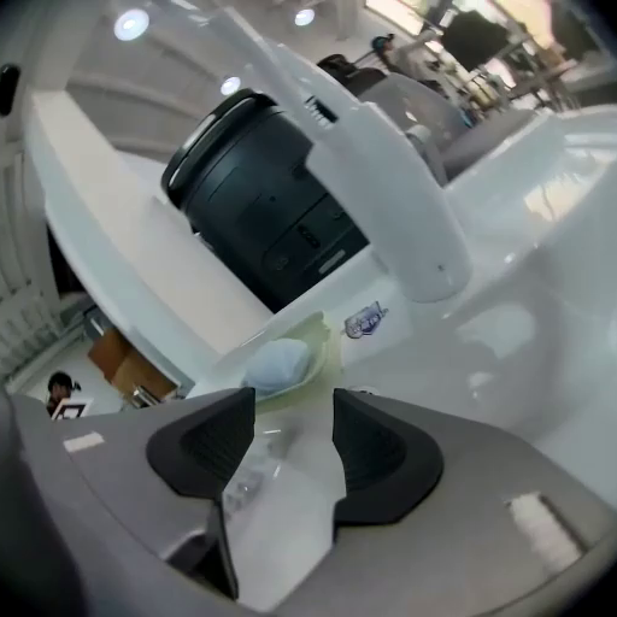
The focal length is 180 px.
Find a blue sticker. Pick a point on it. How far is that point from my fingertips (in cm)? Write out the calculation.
Where the fingertips would meet: at (281, 389), depth ≈ 10.7 cm
Blue sticker: at (366, 319), depth ≈ 13.9 cm
Forward = object depth - fingertip depth = 13.9 - 10.7 = 3.2 cm
Right of the fingertips ≈ 6.6 cm
Down from the fingertips ≈ -4.0 cm
Total distance = √(forward² + right² + down²) = √(3.2² + 6.6² + (-4.0)²) = 8.4 cm
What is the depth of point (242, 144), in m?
0.43
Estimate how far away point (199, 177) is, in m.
0.47
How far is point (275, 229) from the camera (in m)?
0.52
